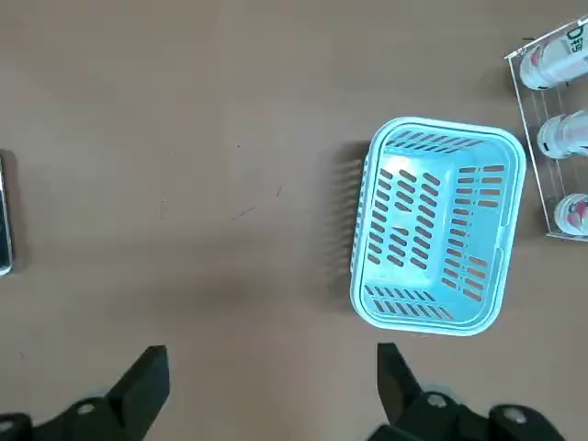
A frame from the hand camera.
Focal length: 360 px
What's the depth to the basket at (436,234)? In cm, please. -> 60.2 centimetres
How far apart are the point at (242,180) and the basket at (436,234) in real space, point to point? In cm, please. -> 34.1 centimetres
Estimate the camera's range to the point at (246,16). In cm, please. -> 56.6 centimetres
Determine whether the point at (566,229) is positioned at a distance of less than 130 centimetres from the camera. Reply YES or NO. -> YES
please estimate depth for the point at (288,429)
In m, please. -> 0.633 metres
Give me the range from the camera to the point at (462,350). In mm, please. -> 628 millimetres
